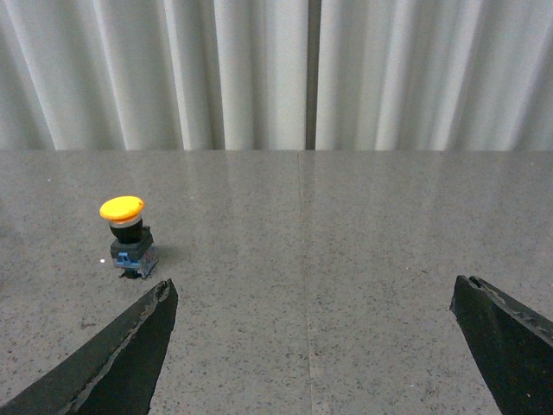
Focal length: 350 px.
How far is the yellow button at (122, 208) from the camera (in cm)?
30.8
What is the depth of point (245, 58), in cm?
60.4
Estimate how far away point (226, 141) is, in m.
0.683
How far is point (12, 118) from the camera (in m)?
0.671
